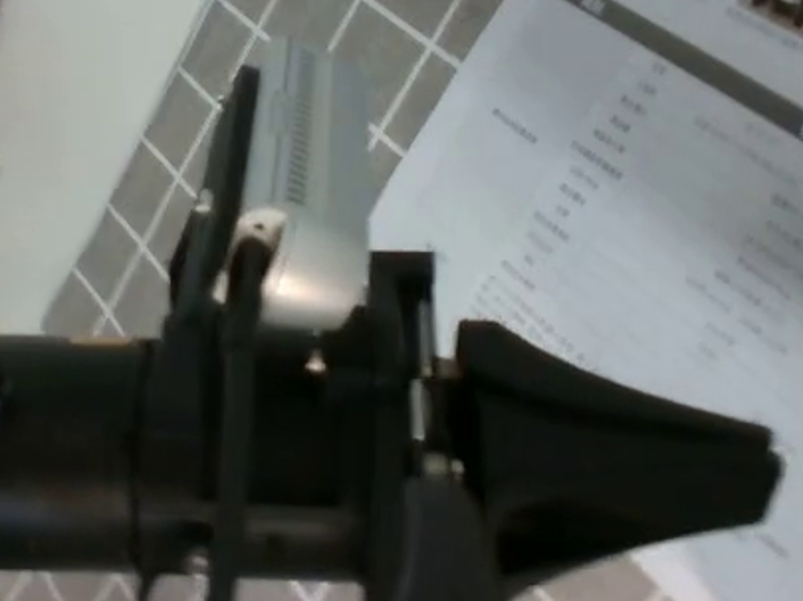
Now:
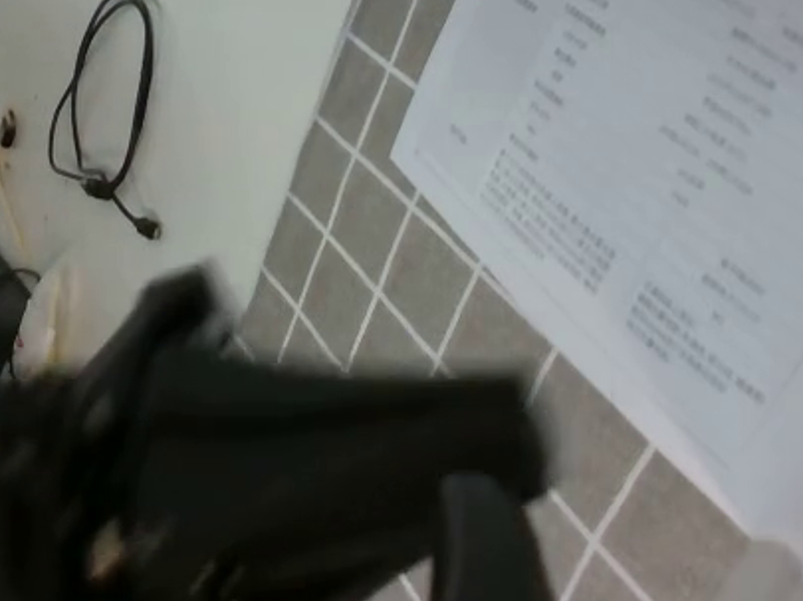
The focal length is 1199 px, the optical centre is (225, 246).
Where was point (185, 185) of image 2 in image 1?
[27, 123]
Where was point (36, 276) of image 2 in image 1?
out of view
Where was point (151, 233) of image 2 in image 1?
out of view
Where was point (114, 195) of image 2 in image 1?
out of view
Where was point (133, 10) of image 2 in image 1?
out of view
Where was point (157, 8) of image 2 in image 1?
out of view
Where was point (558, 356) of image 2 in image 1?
hidden
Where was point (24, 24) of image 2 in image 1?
out of view
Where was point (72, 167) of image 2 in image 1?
out of view
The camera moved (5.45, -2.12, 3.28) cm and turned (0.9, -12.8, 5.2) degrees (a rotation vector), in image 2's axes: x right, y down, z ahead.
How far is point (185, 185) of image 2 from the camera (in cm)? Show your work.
Same point in image 1: (27, 123)
Lens distortion: small
With the camera's turn undone = (27, 123) rotated by (-0.9, 12.8, -5.2) degrees = (287, 150)
Disparity in x = 287 - 185 = 102 px
Pixels from centre = 287 - 225 = 62 px
Depth = (focal length * move right - pixels from centre * move ahead) / disparity = (1199 * 5.45 - 62 * 3.28) / 102 = (6534.55 - 203.36) / 102 = 6331.19 / 102 = 62.1 cm
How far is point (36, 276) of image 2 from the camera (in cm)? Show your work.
Same point in image 1: out of view, so can't triangulate
Depth ~ 80.9 cm
